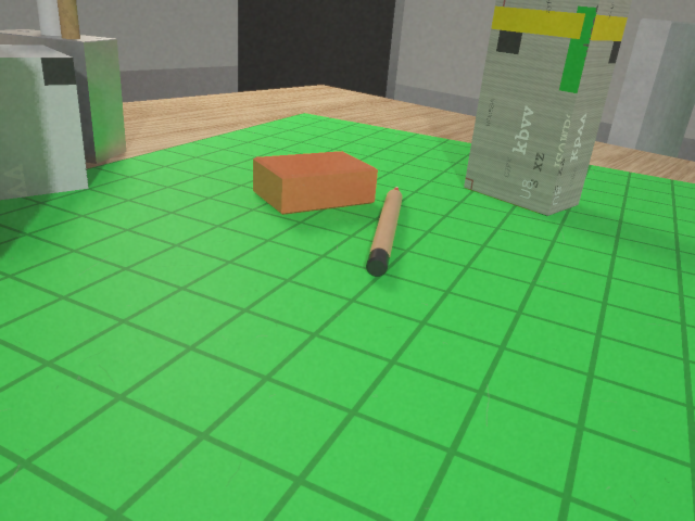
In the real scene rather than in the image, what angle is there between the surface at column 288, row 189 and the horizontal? about 90 degrees
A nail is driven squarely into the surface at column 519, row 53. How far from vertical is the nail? about 90 degrees
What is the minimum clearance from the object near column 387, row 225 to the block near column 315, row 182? about 0.6 centimeters
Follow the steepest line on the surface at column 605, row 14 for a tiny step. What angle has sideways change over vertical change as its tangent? about 0 degrees
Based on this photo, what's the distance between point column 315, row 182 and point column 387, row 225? about 5.3 centimeters
